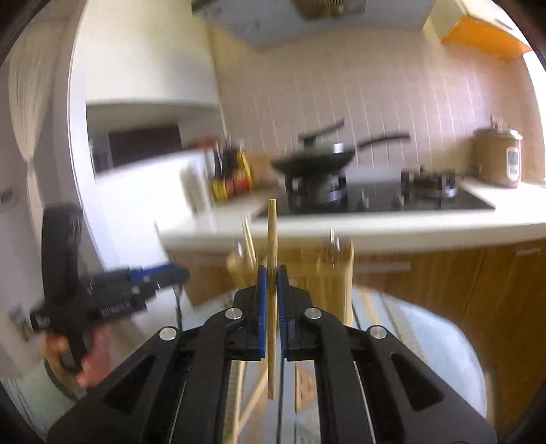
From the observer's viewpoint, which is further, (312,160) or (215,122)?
(215,122)

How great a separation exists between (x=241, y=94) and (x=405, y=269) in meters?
1.076

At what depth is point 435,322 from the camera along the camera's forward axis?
0.823 feet

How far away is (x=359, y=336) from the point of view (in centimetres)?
6.9

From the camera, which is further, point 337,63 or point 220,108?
point 220,108

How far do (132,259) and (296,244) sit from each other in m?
0.554

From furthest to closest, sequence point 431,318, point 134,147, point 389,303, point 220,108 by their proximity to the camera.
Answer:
point 220,108 → point 134,147 → point 389,303 → point 431,318

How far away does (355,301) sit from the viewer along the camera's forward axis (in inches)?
14.34

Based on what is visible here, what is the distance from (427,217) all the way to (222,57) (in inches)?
48.94

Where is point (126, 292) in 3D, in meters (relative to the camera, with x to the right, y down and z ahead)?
(-0.120, 0.057, 0.137)

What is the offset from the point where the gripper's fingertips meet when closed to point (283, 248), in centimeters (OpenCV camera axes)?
(1.8, 0.6, 22.5)

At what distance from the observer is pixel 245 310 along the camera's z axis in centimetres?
8.6

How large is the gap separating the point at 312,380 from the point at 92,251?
25.06 inches

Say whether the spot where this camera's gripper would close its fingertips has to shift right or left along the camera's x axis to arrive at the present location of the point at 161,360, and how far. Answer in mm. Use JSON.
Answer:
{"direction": "left", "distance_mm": 38}

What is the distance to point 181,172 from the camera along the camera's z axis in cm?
78.6

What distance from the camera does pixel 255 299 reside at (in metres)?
0.094

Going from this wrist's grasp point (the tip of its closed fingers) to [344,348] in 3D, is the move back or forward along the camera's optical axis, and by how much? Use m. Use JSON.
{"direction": "back", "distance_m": 0.071}

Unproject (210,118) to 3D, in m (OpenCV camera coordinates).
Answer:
(-0.348, -0.592, 1.050)

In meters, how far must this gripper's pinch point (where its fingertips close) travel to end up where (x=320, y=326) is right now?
0.061

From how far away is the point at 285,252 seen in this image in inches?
13.95

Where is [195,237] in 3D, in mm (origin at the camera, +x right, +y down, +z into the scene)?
(-231, 45, 605)

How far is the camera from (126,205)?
0.561m

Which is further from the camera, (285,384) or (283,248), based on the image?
(283,248)

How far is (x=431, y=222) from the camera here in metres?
0.363

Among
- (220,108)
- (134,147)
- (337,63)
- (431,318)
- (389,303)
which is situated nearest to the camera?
(431,318)

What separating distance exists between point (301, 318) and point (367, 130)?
0.969 metres

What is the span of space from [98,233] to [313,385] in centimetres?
64.0
